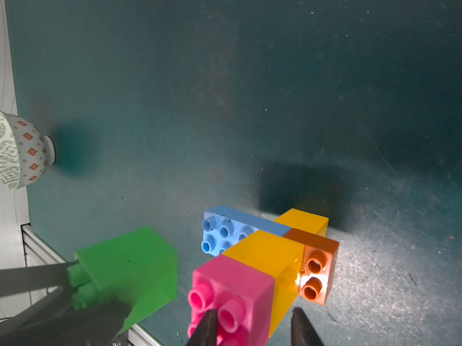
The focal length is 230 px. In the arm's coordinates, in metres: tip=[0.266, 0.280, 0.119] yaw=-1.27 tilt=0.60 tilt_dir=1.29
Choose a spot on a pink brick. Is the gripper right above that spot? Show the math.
Pink brick: pixel (235, 289)
Where the gripper would land: (249, 323)
Offset right in the image ≈ -0.002 m
Offset up in the image ≈ 0.016 m
Image right, in the arm's axes = (cos(yaw), sin(yaw)) = (cos(-1.27), sin(-1.27)) = (0.296, -0.955)
Image up, in the arm's axes = (-sin(yaw), cos(yaw)) = (0.955, 0.296)
Move = offset right × image right + offset up × image up = -0.002 × (0.296, -0.955) + 0.016 × (0.955, 0.296) = (0.015, 0.007) m
Goal = tip + move = (0.266, 0.280) + (0.015, 0.007) = (0.281, 0.287) m
Length of the move = √(0.015² + 0.007²) = 0.017 m
Lined up (within 0.02 m)? 0.017 < 0.02, so yes
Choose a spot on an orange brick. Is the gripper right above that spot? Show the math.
Orange brick: pixel (321, 247)
Where the gripper would land: (249, 323)
Offset right in the image ≈ 0.017 m
Offset up in the image ≈ 0.019 m
Image right, in the arm's axes = (cos(yaw), sin(yaw)) = (cos(-1.27), sin(-1.27)) = (0.296, -0.955)
Image up, in the arm's axes = (-sin(yaw), cos(yaw)) = (0.955, 0.296)
Move = offset right × image right + offset up × image up = 0.017 × (0.296, -0.955) + 0.019 × (0.955, 0.296) = (0.023, -0.011) m
Goal = tip + move = (0.266, 0.280) + (0.023, -0.011) = (0.289, 0.269) m
Length of the move = √(0.023² + (-0.011)²) = 0.025 m
Lined up (within 0.02 m)? 0.025 ≥ 0.02, so no
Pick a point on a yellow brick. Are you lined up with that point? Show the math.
Yellow brick: pixel (298, 219)
Where the gripper would land: (249, 323)
Offset right in the image ≈ -0.007 m (measured in the arm's xy plane; from this camera angle, the point appears right of the landing spot)
Offset up in the image ≈ 0.022 m
Image right, in the arm's axes = (cos(yaw), sin(yaw)) = (cos(-1.27), sin(-1.27)) = (0.296, -0.955)
Image up, in the arm's axes = (-sin(yaw), cos(yaw)) = (0.955, 0.296)
Move = offset right × image right + offset up × image up = -0.007 × (0.296, -0.955) + 0.022 × (0.955, 0.296) = (0.019, 0.013) m
Goal = tip + move = (0.266, 0.280) + (0.019, 0.013) = (0.285, 0.293) m
Length of the move = √(0.019² + 0.013²) = 0.023 m
Lined up (within 0.02 m)? 0.023 ≥ 0.02, so no
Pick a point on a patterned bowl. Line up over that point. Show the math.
Patterned bowl: pixel (21, 149)
Where the gripper would land: (249, 323)
Offset right in the image ≈ -0.434 m
Offset up in the image ≈ 0.074 m
Image right, in the arm's axes = (cos(yaw), sin(yaw)) = (cos(-1.27), sin(-1.27)) = (0.296, -0.955)
Image up, in the arm's axes = (-sin(yaw), cos(yaw)) = (0.955, 0.296)
Move = offset right × image right + offset up × image up = -0.434 × (0.296, -0.955) + 0.074 × (0.955, 0.296) = (-0.058, 0.436) m
Goal = tip + move = (0.266, 0.280) + (-0.058, 0.436) = (0.208, 0.716) m
Length of the move = √((-0.058)² + 0.436²) = 0.440 m
Lined up before the move (within 0.02 m)? 0.440 ≥ 0.02, so no
